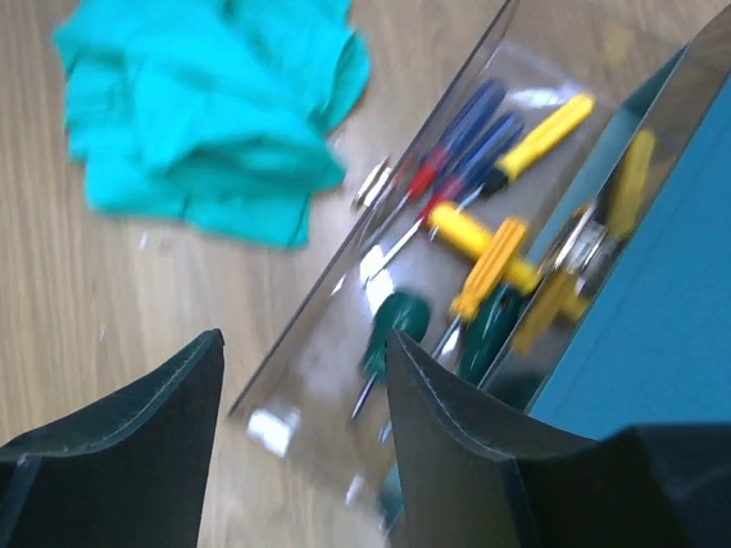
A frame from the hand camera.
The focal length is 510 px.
Is the green cloth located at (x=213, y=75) to your left, gripper-wise?
Yep.
Depth reading at the green cloth, in centimeters? A rough figure will do. Reply in plain English.
About 32 cm.
